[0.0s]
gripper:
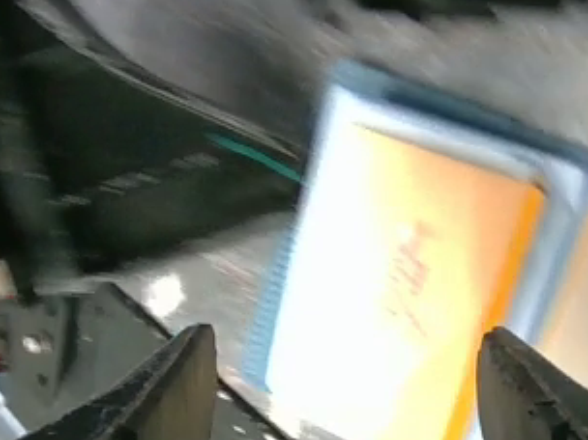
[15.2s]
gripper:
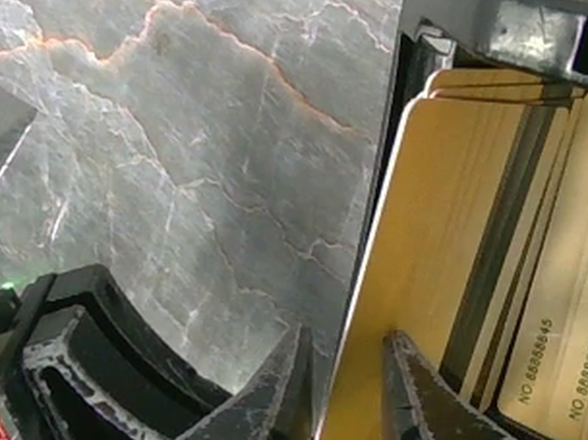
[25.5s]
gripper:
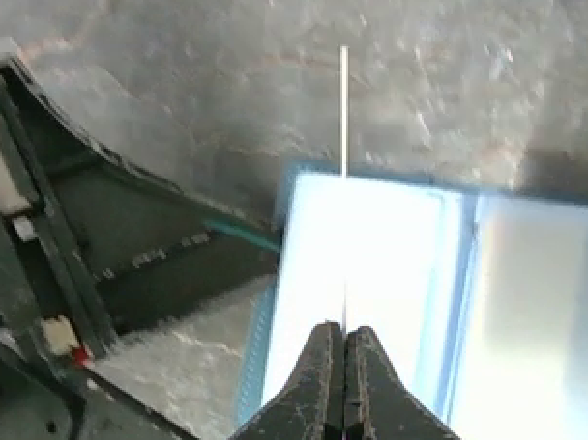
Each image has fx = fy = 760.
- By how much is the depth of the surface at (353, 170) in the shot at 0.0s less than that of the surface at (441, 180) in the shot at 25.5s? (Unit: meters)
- 0.059 metres.
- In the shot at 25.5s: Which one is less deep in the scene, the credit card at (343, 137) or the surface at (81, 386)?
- The credit card at (343, 137).
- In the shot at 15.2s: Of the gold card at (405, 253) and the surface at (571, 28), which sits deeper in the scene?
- The gold card at (405, 253).
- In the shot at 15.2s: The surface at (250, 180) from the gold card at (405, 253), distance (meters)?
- 0.109 metres.
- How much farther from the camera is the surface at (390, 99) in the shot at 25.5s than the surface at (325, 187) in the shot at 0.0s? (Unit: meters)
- 0.066 metres.
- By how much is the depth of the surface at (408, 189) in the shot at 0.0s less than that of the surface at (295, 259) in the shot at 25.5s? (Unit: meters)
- 0.074 metres.
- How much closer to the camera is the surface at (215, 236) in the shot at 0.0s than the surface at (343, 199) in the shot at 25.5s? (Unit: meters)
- 0.049 metres.
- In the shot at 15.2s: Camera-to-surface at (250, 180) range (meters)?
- 0.236 metres.
